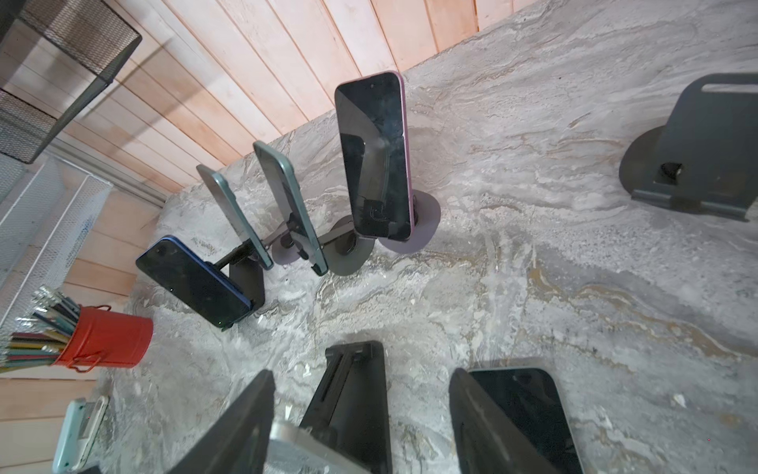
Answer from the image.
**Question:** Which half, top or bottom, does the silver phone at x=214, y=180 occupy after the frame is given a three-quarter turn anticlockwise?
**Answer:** top

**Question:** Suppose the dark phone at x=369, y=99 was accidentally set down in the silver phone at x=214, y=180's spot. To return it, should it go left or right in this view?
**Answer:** right

